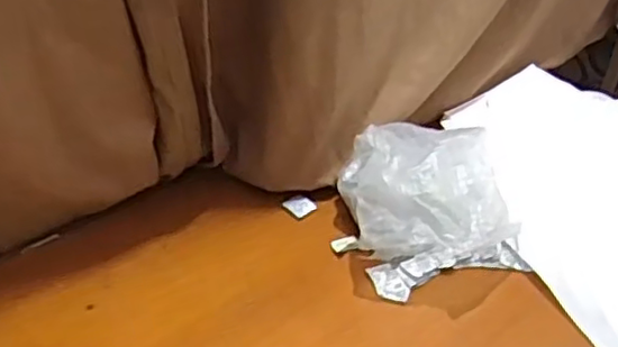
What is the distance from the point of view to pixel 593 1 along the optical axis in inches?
43.08

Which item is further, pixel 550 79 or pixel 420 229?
pixel 550 79

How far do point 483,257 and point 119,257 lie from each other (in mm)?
402

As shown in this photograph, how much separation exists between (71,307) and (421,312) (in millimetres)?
357

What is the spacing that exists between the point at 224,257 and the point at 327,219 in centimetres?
13.0

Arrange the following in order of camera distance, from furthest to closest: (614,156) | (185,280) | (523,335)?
(614,156), (185,280), (523,335)

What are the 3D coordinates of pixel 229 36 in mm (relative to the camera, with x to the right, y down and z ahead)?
(-84, -152, 839)

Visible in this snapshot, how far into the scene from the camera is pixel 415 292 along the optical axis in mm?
774

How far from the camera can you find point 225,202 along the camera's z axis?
2.874 ft

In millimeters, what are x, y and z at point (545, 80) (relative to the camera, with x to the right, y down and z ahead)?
(371, -147, 1087)

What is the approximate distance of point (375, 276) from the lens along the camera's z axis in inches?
31.31

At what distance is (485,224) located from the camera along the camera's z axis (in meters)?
0.737

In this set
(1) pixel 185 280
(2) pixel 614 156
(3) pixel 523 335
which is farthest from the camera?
(2) pixel 614 156

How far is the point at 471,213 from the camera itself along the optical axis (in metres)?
0.741

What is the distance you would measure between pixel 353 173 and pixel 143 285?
25.5 cm

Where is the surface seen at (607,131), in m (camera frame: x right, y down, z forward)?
(0.451, -0.064, 1.032)

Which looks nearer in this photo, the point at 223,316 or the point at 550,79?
the point at 223,316

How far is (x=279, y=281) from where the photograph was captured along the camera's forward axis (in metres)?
0.791

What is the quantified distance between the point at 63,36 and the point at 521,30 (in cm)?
62.0

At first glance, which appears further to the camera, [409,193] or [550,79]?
[550,79]

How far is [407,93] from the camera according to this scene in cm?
91.5

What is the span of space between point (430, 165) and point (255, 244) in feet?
0.743

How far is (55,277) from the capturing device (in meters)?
0.802
